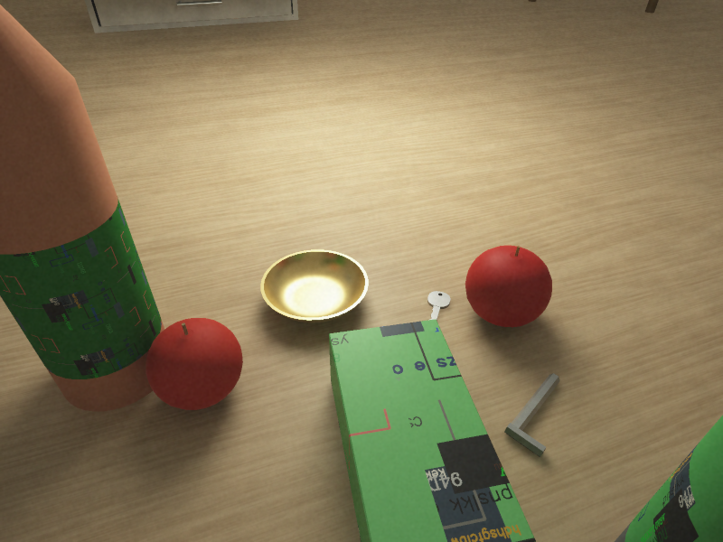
[request] If I'm looking through this camera, how far away is the hex key at pixel (529, 414)?
1) 36.6 cm
2) 21.0 cm
[reply] 1)
[request] From where this photo was taken, how far away is the bowl at pixel (314, 285)?
1) 48.5 cm
2) 100.1 cm
3) 23.5 cm
4) 206.7 cm
[reply] 1)
[request] Is it the surface at (534, 415) or the surface at (369, 88) that's closer to the camera?
1) the surface at (534, 415)
2) the surface at (369, 88)
[reply] 1)
[request] What distance is the surface at (265, 99) from the camera at?
1) 90.1 cm
2) 41.6 cm
[reply] 1)
[request] Depth reading at the surface at (298, 307)?
1) 46.0 cm
2) 30.3 cm
[reply] 1)
[request] Is the surface at (495, 438) farther from the camera than the surface at (436, 541)?
1) No
2) Yes
[reply] 2)
[request] Camera distance of the surface at (433, 409)?
1) 31.0 cm
2) 14.7 cm
[reply] 1)
